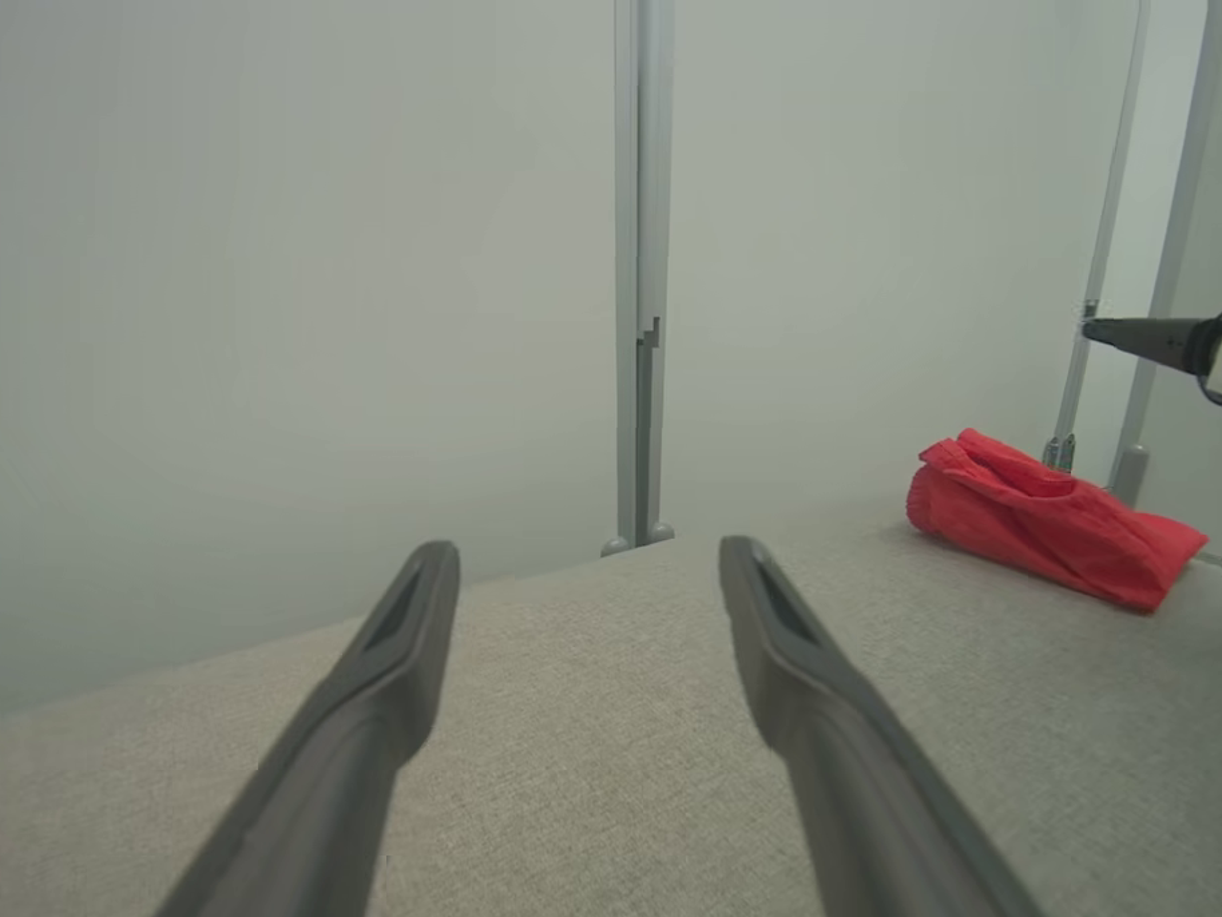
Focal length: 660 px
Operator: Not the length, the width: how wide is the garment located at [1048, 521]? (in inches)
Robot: Something like 2.5 inches.
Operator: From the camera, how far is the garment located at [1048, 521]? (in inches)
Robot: It's about 15.0 inches away.
